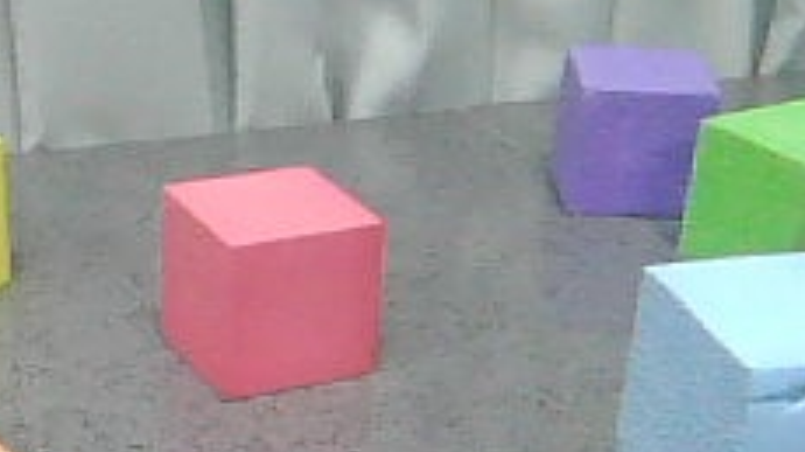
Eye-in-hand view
The answer for where the pink cube at (274, 257) is vertically in the image relative to the plain blue block at (803, 397) is up.
In this photo, the way the plain blue block at (803, 397) must go, left or right, to reach the pink cube at (274, 257) is left.
the depth move for the plain blue block at (803, 397) to reach the pink cube at (274, 257), relative to the camera, is farther
